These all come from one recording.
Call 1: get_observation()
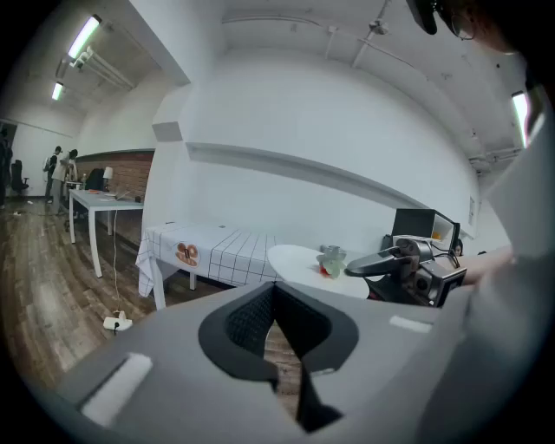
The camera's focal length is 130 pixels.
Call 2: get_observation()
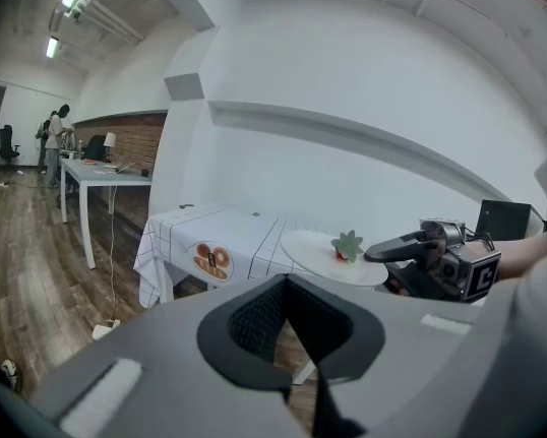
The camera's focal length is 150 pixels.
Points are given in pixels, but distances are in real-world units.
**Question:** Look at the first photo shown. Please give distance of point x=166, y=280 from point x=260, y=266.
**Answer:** roughly 128.2 centimetres

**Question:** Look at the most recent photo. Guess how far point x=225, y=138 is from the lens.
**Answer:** roughly 110.4 centimetres

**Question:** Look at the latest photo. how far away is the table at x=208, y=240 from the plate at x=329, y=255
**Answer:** roughly 38.0 centimetres

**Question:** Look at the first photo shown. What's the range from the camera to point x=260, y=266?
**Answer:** roughly 57.2 centimetres

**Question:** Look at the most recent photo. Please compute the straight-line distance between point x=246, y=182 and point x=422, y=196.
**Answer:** roughly 135.8 centimetres

